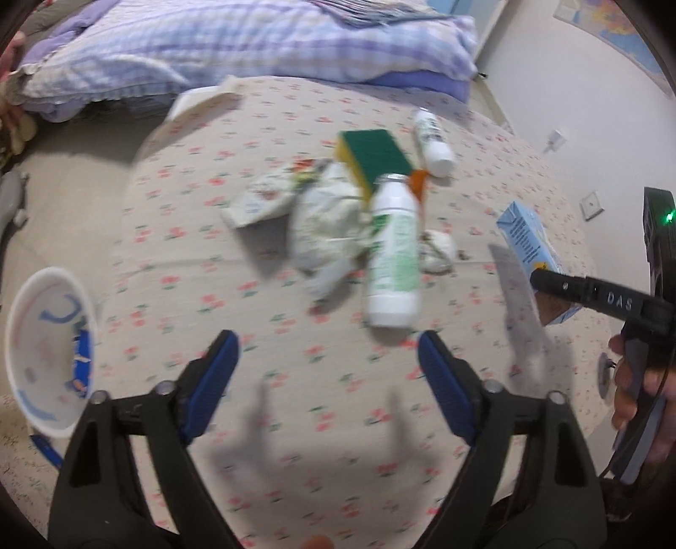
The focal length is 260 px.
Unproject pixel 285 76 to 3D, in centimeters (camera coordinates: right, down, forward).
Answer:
(-6.7, -30.3, 33.1)

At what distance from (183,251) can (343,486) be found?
22.3cm

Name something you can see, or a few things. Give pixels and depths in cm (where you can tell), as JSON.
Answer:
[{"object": "checked quilt", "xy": [212, 47]}, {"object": "torn wrapper", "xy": [263, 199], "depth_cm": 18.5}, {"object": "table", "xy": [253, 296], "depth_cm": 18.7}, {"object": "white trash bin", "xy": [46, 351]}]

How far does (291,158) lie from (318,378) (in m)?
0.207

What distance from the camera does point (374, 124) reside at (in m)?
0.298

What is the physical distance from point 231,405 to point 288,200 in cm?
14.7

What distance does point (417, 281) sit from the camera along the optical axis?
0.587 ft

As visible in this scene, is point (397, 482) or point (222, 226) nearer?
point (397, 482)

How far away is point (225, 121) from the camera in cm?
26.2

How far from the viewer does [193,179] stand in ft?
0.734

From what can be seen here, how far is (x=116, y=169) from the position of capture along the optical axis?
22.32 inches

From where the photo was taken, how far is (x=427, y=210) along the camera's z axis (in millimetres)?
253

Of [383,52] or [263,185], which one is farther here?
[383,52]

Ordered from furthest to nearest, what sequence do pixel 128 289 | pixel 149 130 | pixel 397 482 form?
pixel 149 130, pixel 128 289, pixel 397 482

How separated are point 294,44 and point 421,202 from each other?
1.057 feet

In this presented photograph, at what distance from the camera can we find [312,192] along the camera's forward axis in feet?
0.563

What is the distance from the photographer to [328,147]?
0.264 metres

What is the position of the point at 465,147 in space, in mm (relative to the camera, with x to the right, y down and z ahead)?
(209, -181, 327)
